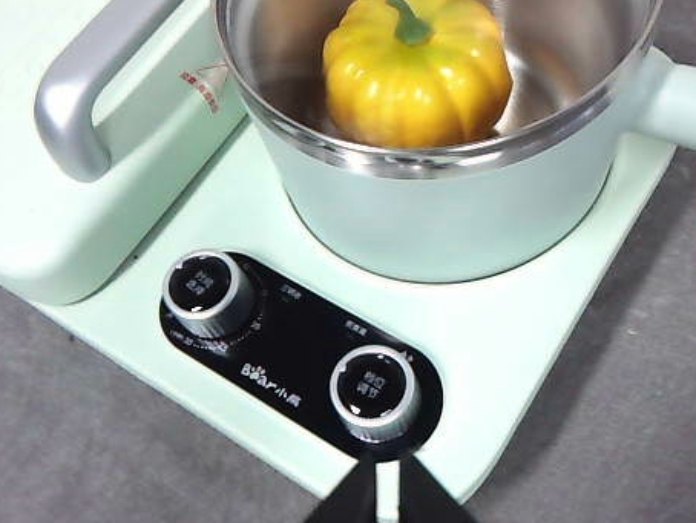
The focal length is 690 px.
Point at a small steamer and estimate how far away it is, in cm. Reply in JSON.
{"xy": [465, 207], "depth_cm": 24.0}
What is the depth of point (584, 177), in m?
0.260
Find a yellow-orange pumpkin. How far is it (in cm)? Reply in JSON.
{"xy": [417, 68], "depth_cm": 28.1}
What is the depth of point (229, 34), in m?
0.255
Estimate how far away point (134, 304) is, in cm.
30.9
